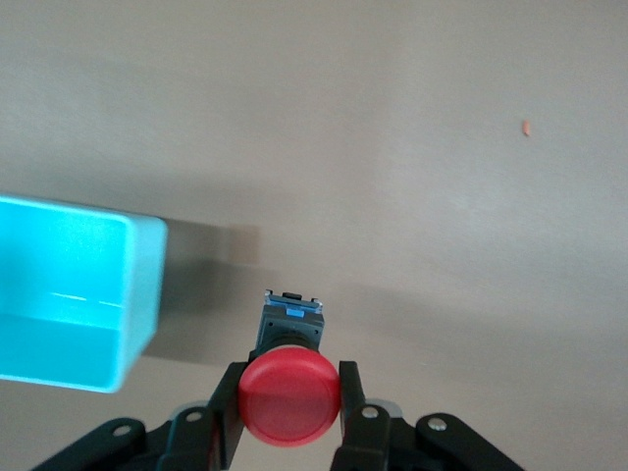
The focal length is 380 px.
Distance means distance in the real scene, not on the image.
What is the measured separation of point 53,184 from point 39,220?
2.9 centimetres

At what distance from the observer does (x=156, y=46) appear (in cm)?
26.6

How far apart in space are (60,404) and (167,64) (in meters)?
0.28

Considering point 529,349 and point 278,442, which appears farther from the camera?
point 529,349

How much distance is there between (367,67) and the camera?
0.895 ft

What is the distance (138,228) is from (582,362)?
35.0cm

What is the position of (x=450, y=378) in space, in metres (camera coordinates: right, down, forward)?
(0.108, 0.112, 0.307)

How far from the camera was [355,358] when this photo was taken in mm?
302

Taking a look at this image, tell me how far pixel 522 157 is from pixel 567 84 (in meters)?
0.06

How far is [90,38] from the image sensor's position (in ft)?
0.87

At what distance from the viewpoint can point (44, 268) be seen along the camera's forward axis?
28.4 centimetres

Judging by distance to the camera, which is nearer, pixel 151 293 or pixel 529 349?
pixel 151 293

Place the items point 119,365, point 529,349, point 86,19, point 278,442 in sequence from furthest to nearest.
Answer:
point 529,349
point 86,19
point 119,365
point 278,442

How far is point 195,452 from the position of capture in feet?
0.30

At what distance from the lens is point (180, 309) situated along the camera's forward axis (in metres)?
0.29

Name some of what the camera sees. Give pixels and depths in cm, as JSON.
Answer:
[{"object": "red cap", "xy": [289, 399], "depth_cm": 13.4}]

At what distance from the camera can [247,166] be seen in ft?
0.92

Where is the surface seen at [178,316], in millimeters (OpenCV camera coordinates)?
(-107, 59, 293)
